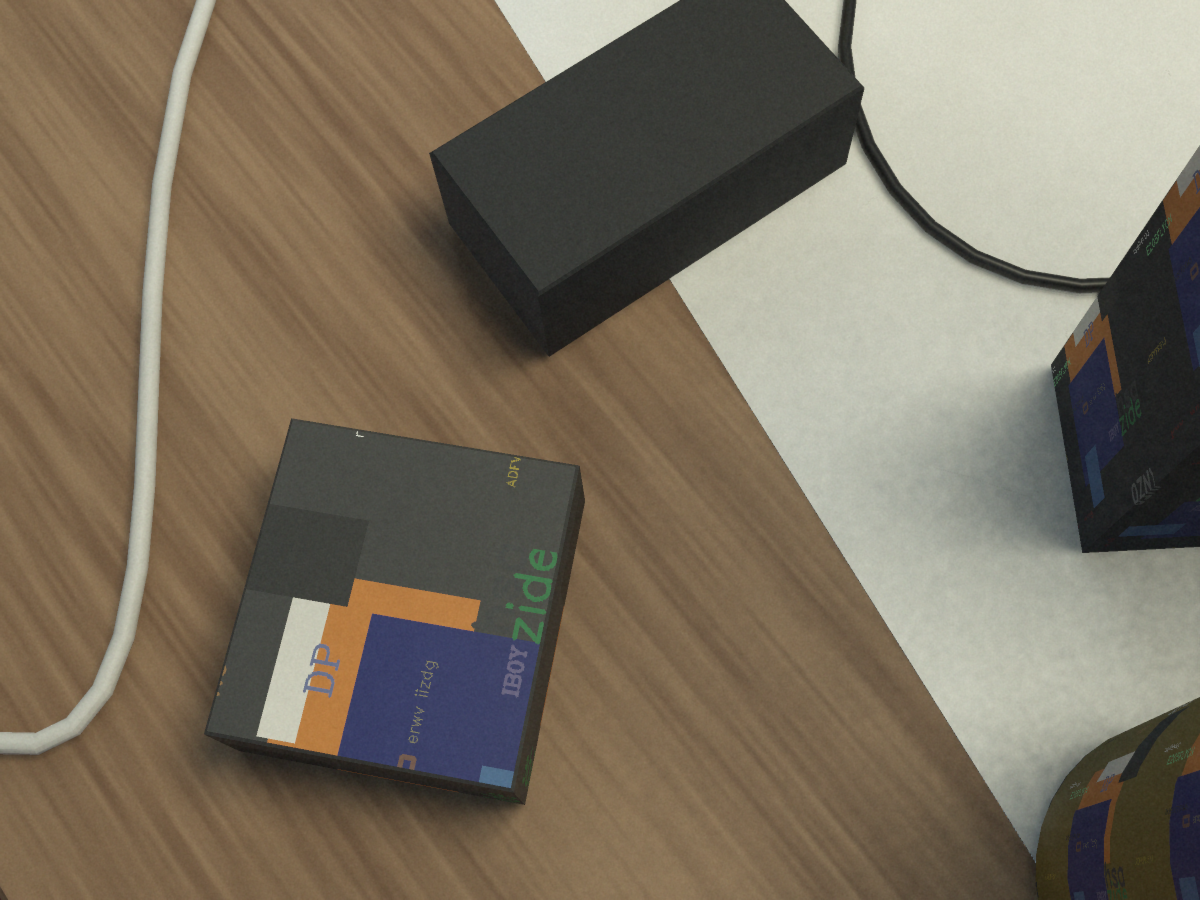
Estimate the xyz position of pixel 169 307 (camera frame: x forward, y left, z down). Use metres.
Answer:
(0.393, 0.122, -0.040)

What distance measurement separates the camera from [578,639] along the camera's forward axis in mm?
357

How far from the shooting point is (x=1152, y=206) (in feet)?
1.285

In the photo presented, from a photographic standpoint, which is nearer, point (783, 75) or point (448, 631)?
point (448, 631)

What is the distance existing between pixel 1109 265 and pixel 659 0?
0.504 feet

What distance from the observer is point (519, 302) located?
37.3 cm

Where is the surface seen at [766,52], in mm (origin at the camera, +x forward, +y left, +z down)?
(368, -44, -105)

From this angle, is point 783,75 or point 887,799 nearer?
point 887,799

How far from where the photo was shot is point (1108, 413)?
333 millimetres

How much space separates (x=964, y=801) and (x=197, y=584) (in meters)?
0.203

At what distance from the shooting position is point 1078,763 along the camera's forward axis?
335 millimetres

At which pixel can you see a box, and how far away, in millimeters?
(646,158), 358 millimeters

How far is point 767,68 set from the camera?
36.6 cm

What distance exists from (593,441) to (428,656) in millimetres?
80

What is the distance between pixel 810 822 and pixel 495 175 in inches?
7.10

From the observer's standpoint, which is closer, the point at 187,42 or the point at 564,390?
the point at 564,390

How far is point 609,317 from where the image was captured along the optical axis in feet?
1.264

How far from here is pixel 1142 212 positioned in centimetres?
39.1
